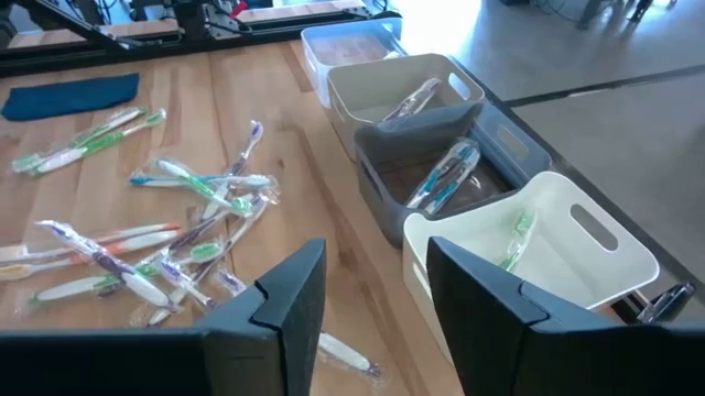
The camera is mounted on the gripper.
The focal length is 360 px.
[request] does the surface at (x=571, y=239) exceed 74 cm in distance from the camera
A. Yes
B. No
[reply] B
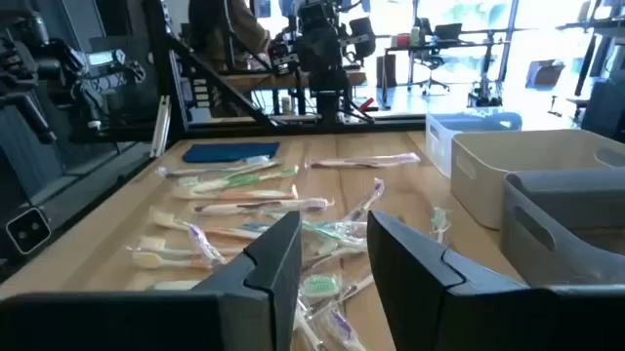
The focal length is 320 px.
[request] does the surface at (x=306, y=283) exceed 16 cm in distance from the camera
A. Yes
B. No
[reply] A
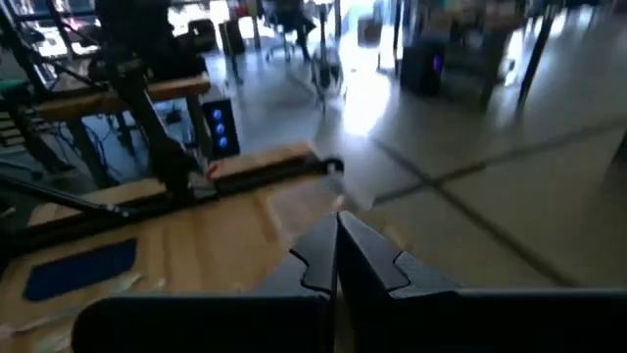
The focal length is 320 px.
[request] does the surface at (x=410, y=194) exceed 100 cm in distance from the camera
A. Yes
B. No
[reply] A
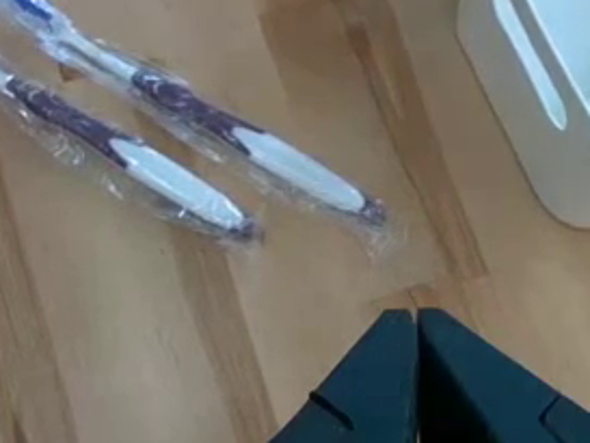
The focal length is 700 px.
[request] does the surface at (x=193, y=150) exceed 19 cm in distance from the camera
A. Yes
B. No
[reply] A
